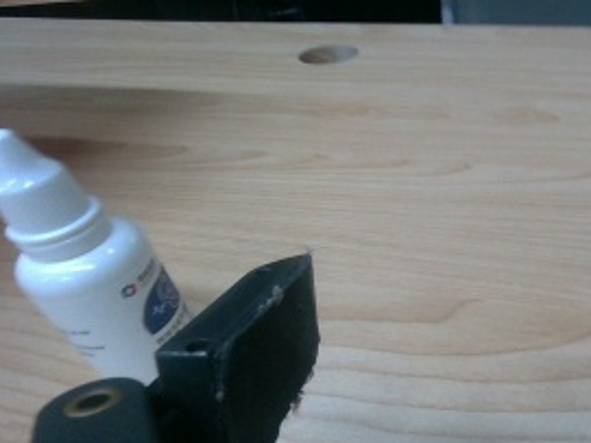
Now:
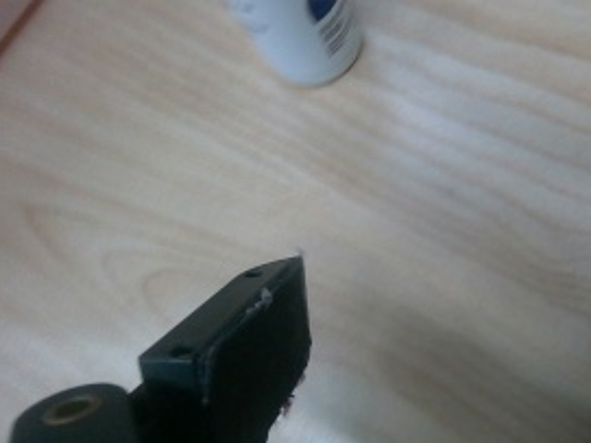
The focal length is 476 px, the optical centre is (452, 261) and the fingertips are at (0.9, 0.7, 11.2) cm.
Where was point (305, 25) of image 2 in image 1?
[143, 337]
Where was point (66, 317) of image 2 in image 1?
out of view
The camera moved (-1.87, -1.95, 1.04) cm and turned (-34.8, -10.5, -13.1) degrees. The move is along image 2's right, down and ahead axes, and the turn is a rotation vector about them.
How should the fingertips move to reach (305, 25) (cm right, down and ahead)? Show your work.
Same point in image 1: (143, 337)
Lens distortion: small
Without the rotation = (143, 337) rotated by (34.8, 10.5, 13.1) degrees = (249, -28)
Disparity in x = 249 - 305 = -56 px
Pixels from centre = 249 - 452 = -203 px
Depth = (focal length * move right - pixels from centre * move ahead) / disparity = (476 * (-1.87) - (-203) * 1.04) / (-56) = (-890.12 - (-211.12)) / (-56) = -679 / (-56) = 12.1 cm
Right of the camera = (x - centre x) * depth / focal length = (305 - 452) * 12.1 / 476 = -3.7 cm
Down from the camera = (y - centre y) * depth / focal length = (25 - 261) * 12.1 / 476 = -6.0 cm
From the fingertips = (right, down, depth) - fingertips = (-3.7, -6.0, 12.1) - (0.9, 0.7, 11.2) = (-4.6, -6.7, 0.9) cm
If I closed now, would that point be between the fingertips? no
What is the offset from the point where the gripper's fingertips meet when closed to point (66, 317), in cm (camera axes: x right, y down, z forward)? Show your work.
Same point in image 1: out of view, so can't triangulate
Depth by eye ~ 13.1 cm
Right of the camera ~ -10.8 cm
Down from the camera ~ 1.6 cm
From the fingertips = (right, down, depth) - fingertips = (-10.8, 1.6, 13.1) - (0.9, 0.7, 11.2) = (-11.7, 0.9, 1.9) cm
If I closed now, would that point be between the fingertips? no
